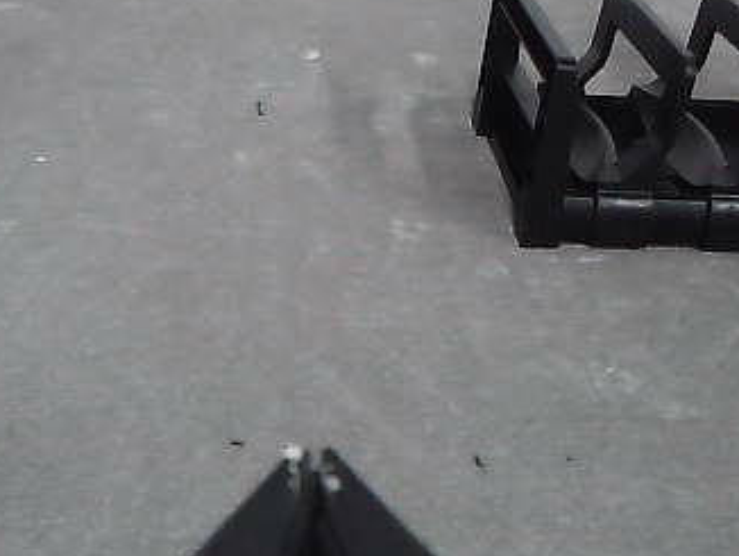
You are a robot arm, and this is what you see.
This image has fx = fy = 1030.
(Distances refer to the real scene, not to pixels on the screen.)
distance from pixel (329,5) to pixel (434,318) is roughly 33.5 cm
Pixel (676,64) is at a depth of 40.8 cm.
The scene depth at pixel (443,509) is 29.2 cm.
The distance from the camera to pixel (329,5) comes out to 64.4 cm.
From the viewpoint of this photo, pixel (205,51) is 56.3 cm away.
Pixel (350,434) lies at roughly 31.3 cm from the camera.
